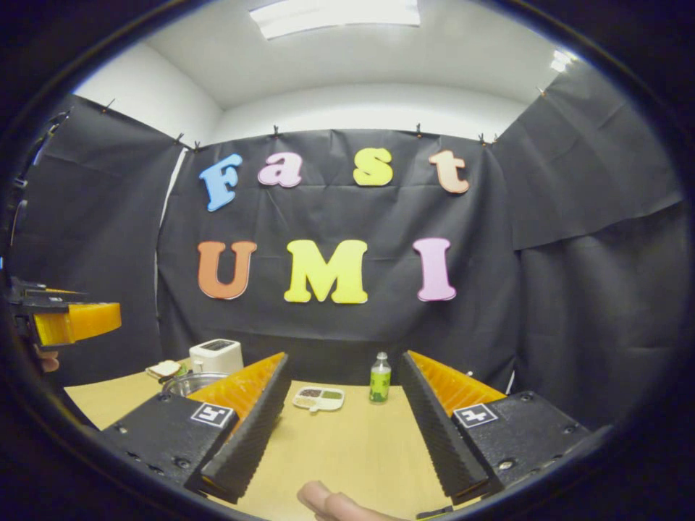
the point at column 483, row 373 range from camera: 813 mm
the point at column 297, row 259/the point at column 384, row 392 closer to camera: the point at column 384, row 392
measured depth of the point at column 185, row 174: 1048 mm
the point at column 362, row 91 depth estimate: 1688 mm
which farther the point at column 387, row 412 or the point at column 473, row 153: the point at column 473, row 153
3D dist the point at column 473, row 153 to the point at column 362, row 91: 1460 mm
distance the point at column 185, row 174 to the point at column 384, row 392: 1568 mm
